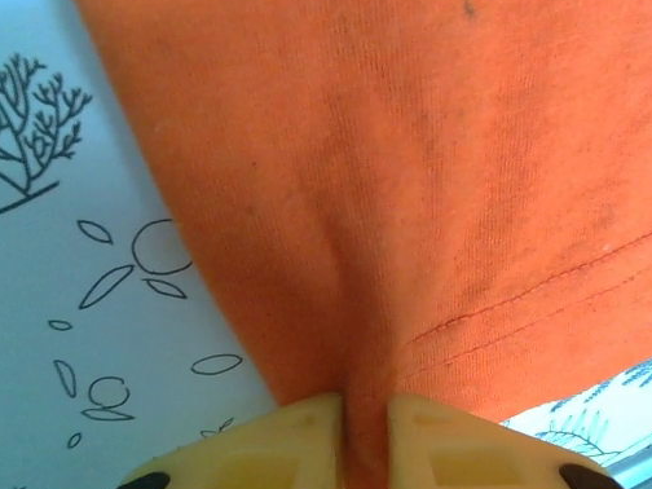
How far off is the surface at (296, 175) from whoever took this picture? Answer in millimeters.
75mm.

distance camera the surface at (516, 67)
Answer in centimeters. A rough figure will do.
8cm.

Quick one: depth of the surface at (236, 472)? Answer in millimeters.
72mm.

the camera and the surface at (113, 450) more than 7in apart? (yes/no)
No.

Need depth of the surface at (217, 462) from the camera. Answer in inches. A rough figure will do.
3in.

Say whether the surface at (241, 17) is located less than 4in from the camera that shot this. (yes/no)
Yes.

